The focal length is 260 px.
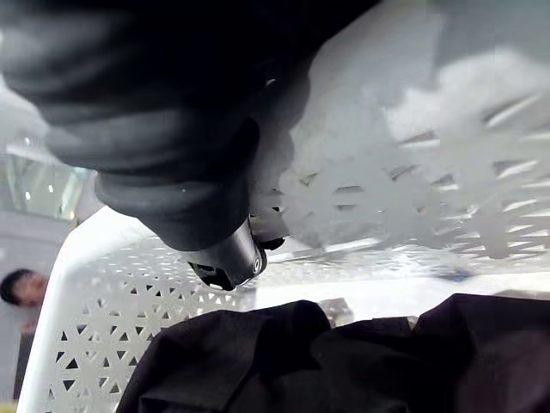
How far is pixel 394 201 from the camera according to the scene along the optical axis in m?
0.088

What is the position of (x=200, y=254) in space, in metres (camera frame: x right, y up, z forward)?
(-0.024, -0.013, 0.091)

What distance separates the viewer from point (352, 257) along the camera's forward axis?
15.3 cm

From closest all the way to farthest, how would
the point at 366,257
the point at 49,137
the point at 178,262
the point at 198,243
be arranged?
the point at 49,137 < the point at 198,243 < the point at 366,257 < the point at 178,262

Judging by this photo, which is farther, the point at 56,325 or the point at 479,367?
the point at 56,325

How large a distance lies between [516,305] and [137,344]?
0.217m

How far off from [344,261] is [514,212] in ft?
0.283

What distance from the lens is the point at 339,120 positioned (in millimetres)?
61

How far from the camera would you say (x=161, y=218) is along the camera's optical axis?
0.072 m

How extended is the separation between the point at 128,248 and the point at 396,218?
0.144m

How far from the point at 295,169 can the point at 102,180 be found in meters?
0.056

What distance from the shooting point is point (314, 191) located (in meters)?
0.086

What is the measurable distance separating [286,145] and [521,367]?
3.56 inches

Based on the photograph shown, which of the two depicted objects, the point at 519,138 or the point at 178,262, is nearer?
the point at 519,138

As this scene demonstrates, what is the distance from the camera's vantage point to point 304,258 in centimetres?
16.3

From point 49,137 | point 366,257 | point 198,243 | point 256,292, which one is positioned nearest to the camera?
point 49,137

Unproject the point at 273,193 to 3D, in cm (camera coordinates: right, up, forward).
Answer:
(0.2, 0.8, 8.7)

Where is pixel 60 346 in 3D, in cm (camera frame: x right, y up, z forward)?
(-12.7, -7.9, 15.6)

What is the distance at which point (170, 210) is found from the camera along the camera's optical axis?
6.8 centimetres

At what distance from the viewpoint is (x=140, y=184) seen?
0.218 feet

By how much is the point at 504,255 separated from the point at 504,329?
69 mm

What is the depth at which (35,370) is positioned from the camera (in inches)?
5.70

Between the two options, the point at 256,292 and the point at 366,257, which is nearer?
the point at 366,257
